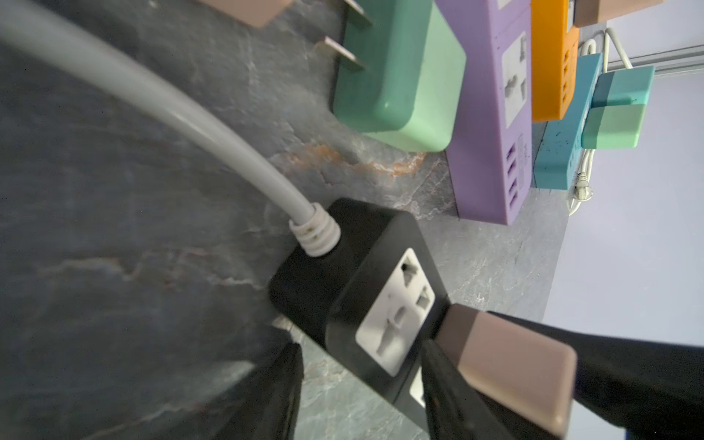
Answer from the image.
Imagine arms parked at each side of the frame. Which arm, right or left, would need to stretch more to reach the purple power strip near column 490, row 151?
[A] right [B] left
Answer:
[B]
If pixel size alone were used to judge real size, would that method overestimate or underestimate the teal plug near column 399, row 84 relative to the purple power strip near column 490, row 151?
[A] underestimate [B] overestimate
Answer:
[B]
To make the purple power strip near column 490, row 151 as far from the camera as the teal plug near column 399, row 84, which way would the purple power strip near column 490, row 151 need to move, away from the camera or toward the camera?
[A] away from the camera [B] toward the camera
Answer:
[B]
